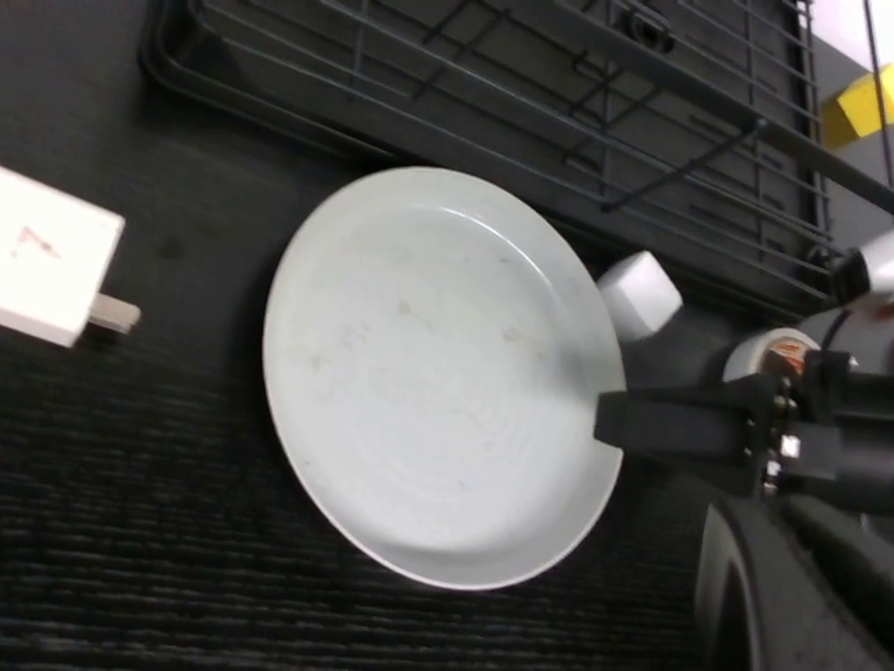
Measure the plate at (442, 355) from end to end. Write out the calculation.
Physical span ~ 19.7 cm
Edges: (361, 179), (527, 578)
Span in pixels = sqrt((527 - 361)**2 + (578 - 179)**2) = 432 px
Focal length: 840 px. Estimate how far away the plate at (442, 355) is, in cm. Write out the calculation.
Depth = focal length * physical span / span in pixels = 840 * 19.7 / 432 = 38.3 cm
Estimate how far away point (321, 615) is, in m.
0.345
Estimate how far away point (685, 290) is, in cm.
50.8
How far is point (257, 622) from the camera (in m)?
0.331
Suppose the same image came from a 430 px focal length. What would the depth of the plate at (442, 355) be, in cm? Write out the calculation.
Depth = focal length * physical span / span in pixels = 430 * 19.7 / 432 = 19.6 cm
